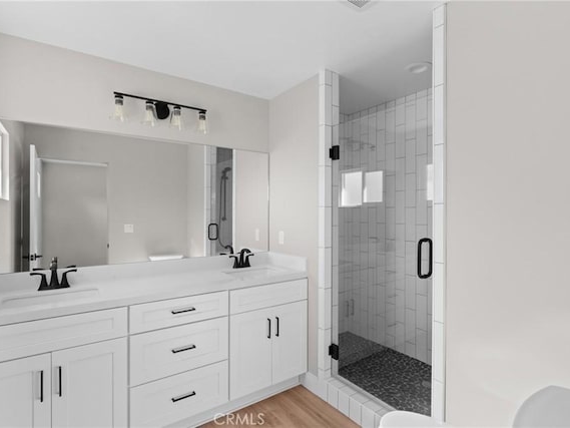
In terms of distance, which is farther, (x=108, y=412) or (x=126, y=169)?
(x=126, y=169)

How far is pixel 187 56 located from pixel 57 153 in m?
1.05

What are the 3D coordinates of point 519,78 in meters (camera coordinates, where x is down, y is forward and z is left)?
(-0.58, 1.38, -1.00)

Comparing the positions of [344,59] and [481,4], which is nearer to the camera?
[481,4]

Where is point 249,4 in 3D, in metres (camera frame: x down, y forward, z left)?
(-1.07, 1.61, 0.18)

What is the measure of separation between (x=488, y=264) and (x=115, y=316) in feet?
6.04

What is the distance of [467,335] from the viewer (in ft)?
5.06

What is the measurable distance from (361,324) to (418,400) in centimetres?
66

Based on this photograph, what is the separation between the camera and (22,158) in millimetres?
1859

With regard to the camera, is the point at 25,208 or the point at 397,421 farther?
the point at 25,208

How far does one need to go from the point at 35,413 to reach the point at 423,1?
2.70 m

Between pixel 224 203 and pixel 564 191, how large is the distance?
84.1 inches

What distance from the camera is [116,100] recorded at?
206 cm

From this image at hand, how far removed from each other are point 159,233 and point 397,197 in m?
1.82

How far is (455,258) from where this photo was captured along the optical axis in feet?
5.23

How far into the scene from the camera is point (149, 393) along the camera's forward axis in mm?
1738

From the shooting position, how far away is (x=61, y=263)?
197cm

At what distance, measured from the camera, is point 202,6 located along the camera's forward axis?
1621mm

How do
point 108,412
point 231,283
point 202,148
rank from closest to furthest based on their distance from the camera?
point 108,412, point 231,283, point 202,148

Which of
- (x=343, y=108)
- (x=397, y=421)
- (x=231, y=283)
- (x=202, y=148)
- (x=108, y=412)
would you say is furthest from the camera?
(x=343, y=108)

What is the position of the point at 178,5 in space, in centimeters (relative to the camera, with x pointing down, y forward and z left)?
(-107, 161, 55)

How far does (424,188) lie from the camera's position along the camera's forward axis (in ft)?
7.45

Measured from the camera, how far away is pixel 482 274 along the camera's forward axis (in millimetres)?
1490
